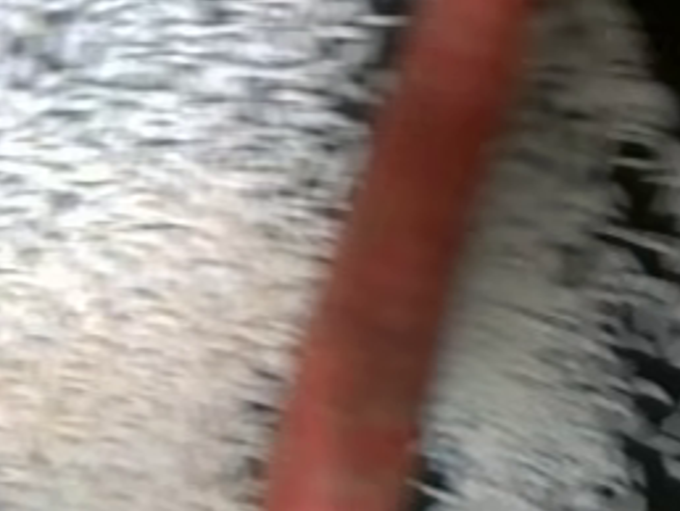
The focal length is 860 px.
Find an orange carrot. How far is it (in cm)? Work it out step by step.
Location: (346, 446)
Opposite edges: (353, 203), (465, 232)
Span in the image = √((465 - 353)² + (232 - 203)²) = 116 px
Physical span ≈ 2.0 cm
Distance from the camera = focal length × physical span / span in the image = 860 × 2.0 / 116 = 14.8 cm
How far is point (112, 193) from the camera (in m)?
0.154
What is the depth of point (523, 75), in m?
0.162
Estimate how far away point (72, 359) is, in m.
0.162
